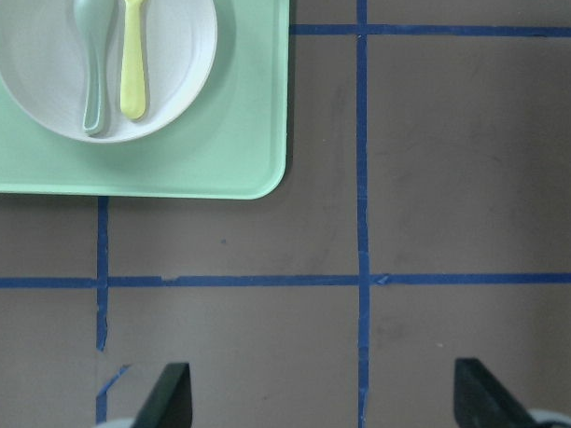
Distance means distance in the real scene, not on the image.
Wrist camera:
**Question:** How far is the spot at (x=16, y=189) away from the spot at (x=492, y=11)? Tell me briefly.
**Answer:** Around 48.1 cm.

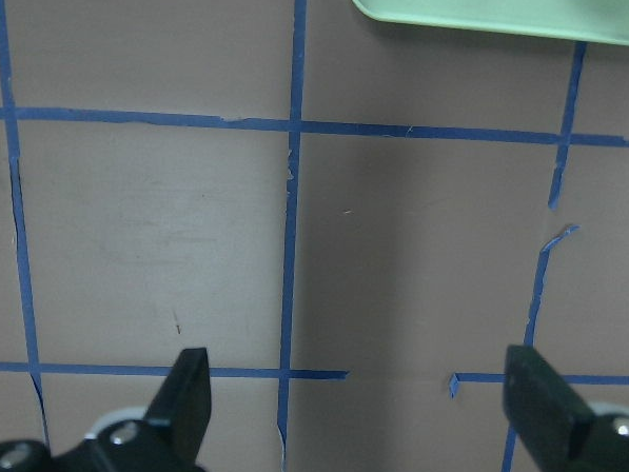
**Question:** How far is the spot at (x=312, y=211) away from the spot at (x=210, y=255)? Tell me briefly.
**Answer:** Around 10.1 cm.

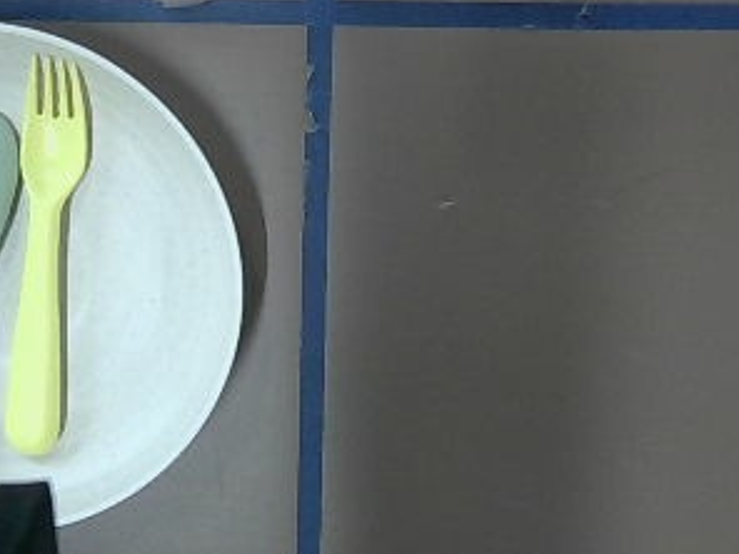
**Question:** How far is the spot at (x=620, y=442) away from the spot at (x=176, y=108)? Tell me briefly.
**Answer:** Around 22.3 cm.

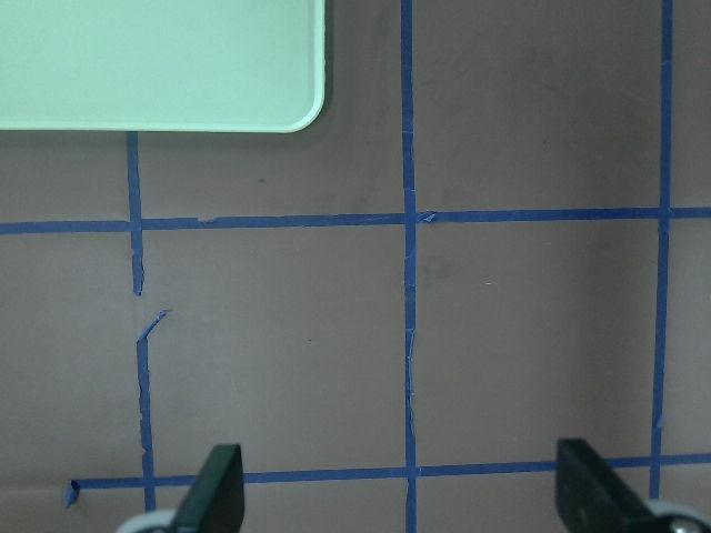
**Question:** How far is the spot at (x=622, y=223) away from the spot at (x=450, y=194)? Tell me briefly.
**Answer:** Around 16.4 cm.

